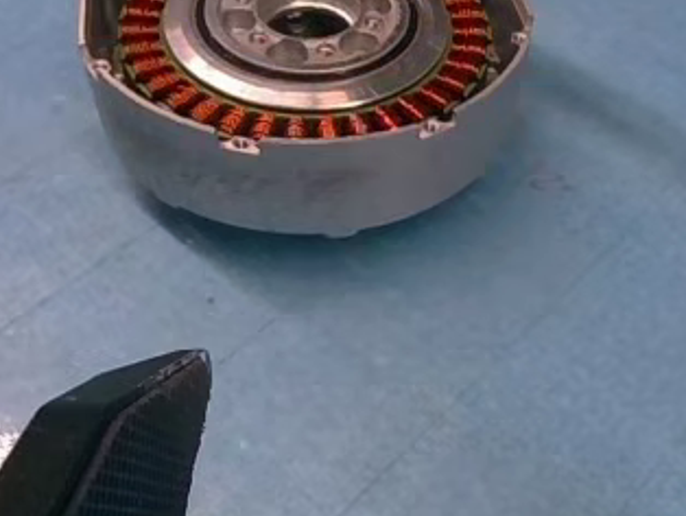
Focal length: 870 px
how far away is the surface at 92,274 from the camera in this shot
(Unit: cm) 18.3 cm
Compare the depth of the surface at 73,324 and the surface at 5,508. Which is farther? The surface at 73,324
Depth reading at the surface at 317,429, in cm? 16.2 cm
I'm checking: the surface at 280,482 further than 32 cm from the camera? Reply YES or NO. NO
